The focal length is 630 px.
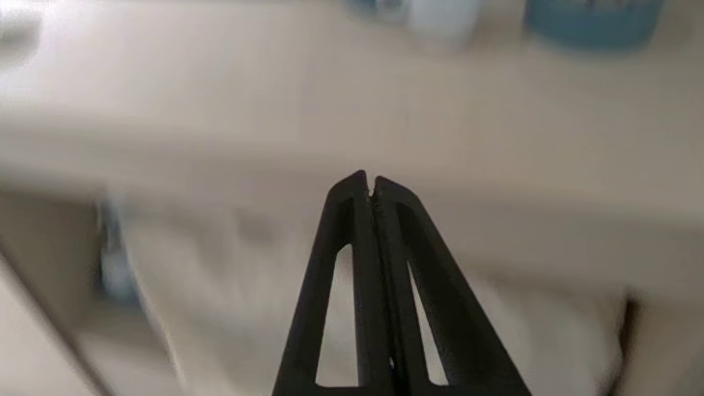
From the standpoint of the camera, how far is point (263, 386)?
88.5cm

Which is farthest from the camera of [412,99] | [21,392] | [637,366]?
[21,392]

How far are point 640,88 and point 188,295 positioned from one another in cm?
63.7

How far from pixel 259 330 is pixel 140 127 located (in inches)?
16.91

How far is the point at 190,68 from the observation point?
600mm

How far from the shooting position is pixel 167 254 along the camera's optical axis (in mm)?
885

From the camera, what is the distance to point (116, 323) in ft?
3.203

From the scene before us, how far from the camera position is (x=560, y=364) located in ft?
2.502

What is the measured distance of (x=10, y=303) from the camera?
87.8 centimetres

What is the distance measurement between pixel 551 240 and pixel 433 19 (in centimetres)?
22.6

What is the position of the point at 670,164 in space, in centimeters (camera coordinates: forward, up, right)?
(47.3, 2.4, 23.3)

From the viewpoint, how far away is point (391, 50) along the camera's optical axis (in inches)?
23.52

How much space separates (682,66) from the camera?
1.811 ft

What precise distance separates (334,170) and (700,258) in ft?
0.904

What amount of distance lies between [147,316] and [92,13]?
491 millimetres

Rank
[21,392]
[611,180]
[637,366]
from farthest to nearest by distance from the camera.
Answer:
[21,392], [637,366], [611,180]

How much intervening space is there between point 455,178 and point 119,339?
698mm

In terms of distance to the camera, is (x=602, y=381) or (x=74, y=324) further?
(x=74, y=324)

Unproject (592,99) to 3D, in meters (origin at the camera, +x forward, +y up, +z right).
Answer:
(0.530, 0.081, 0.198)

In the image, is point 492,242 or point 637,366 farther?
point 637,366

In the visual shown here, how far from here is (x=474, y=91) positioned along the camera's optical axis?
54.8 cm

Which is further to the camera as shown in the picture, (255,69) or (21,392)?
(21,392)

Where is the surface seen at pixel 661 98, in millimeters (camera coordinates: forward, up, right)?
(526, 81, 251)
